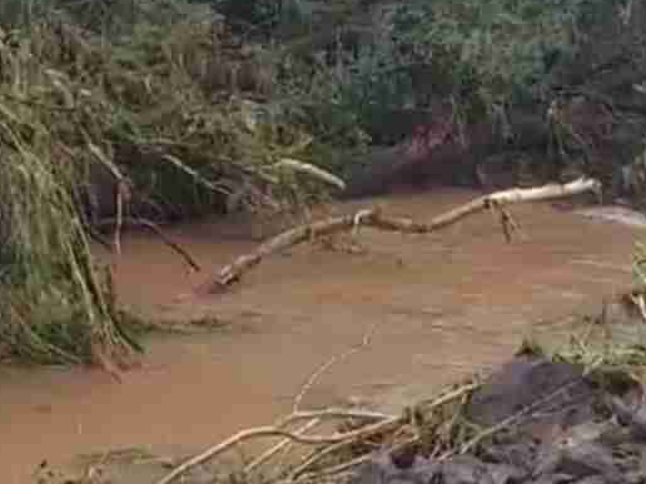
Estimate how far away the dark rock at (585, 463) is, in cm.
588.7
